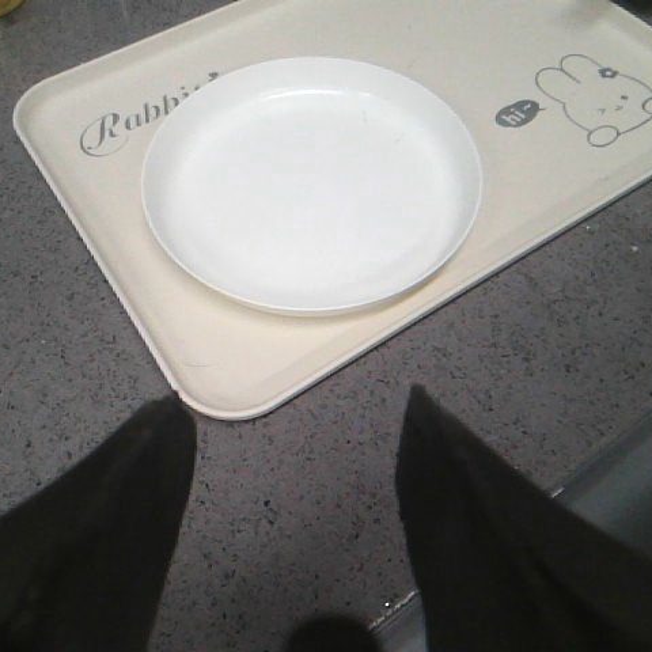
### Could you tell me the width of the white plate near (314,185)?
roughly 18.1 centimeters

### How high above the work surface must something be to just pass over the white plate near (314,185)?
roughly 1.7 centimeters

